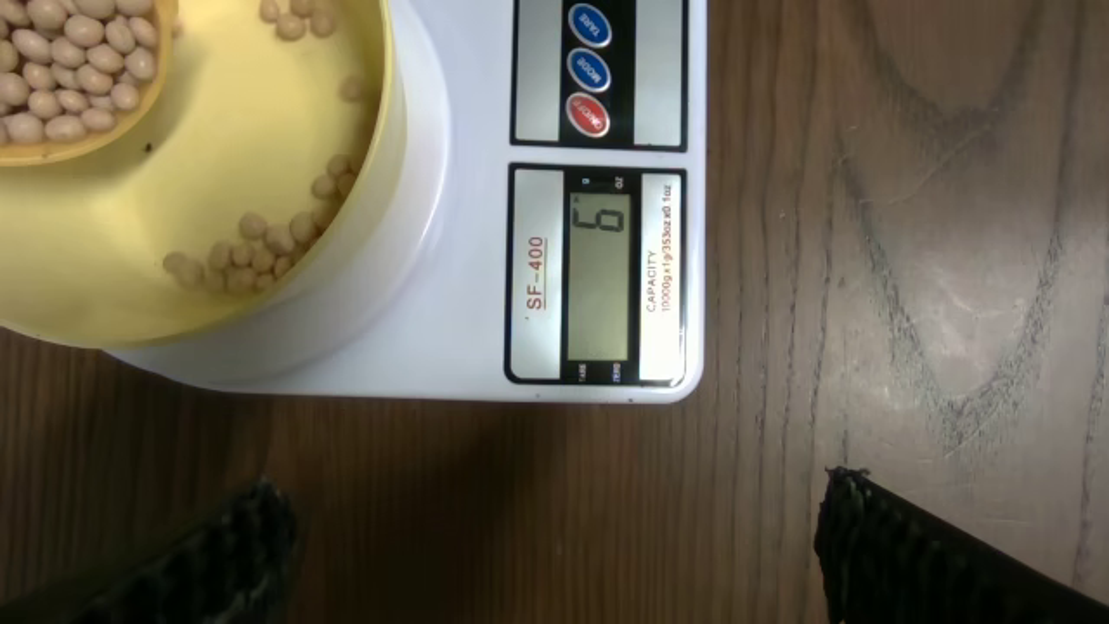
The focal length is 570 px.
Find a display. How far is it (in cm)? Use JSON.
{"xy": [598, 210], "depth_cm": 17.6}
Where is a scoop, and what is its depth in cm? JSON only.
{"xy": [47, 153], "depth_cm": 14.4}
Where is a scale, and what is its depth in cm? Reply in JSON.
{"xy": [517, 293], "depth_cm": 17.4}
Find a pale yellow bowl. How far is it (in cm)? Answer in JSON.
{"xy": [245, 129], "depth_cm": 15.6}
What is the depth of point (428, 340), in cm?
17.4
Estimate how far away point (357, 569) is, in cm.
19.2
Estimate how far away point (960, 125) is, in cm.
18.8
